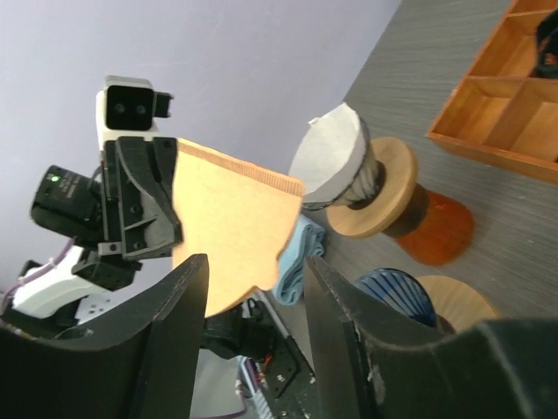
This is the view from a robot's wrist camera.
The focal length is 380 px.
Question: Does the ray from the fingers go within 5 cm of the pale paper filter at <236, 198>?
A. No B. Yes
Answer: B

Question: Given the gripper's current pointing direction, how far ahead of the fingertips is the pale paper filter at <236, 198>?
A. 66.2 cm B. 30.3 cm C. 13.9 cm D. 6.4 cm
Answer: D

